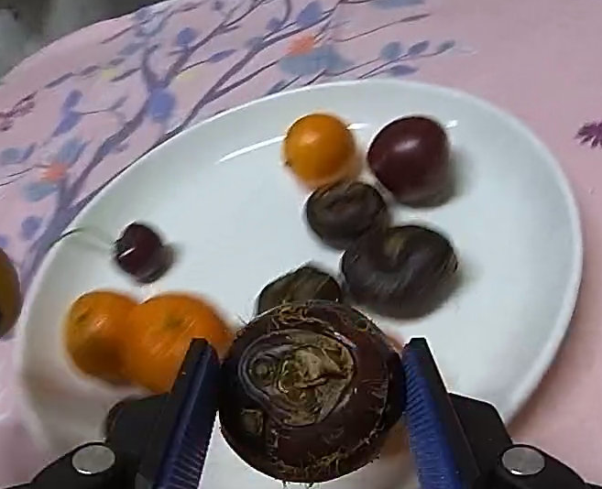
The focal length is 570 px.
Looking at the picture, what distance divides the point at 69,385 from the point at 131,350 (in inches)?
2.09

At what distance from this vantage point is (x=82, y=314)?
0.759 ft

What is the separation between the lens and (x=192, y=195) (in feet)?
1.058

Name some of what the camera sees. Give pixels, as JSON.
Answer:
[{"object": "water chestnut", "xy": [311, 392]}]

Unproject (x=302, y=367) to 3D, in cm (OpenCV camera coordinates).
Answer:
(0.0, 2.5, 11.4)

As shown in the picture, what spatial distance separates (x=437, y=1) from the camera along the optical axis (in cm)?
43.1

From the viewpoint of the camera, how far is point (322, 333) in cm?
11.8

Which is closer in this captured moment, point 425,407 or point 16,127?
point 425,407

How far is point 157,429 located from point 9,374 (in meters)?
0.236

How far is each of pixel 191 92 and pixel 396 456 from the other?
0.352 meters

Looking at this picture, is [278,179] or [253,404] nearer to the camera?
[253,404]

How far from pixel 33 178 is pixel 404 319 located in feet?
1.161

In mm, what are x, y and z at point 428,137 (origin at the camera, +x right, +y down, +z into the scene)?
(57, -47, 245)

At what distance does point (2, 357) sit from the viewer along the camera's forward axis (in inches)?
11.36

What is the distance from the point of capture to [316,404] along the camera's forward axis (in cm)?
11.1

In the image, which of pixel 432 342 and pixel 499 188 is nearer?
pixel 432 342

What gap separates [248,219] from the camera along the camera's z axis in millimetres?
298

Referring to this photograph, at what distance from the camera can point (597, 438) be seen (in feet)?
0.528
